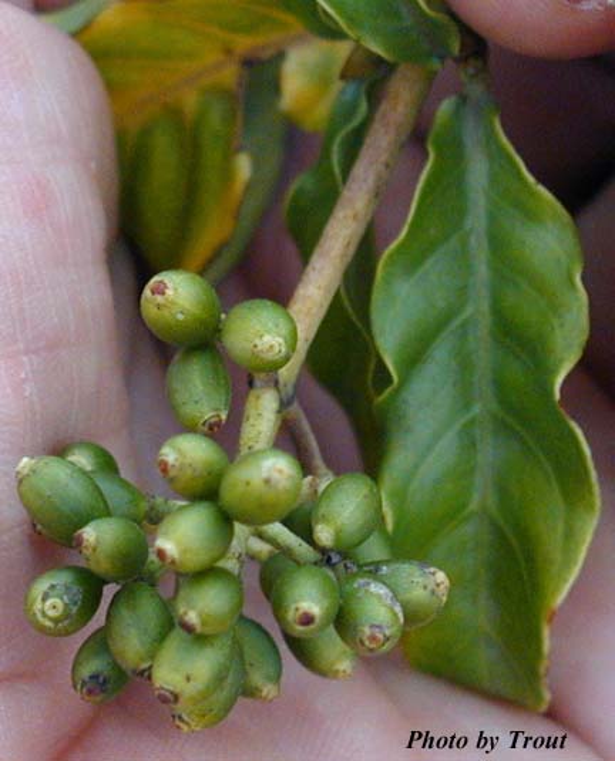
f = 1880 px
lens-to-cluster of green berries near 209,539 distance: 14 cm
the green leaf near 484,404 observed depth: 18 cm
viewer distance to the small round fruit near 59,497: 15 cm
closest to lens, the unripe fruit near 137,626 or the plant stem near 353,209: The unripe fruit
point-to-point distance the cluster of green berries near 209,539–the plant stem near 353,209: 5 cm
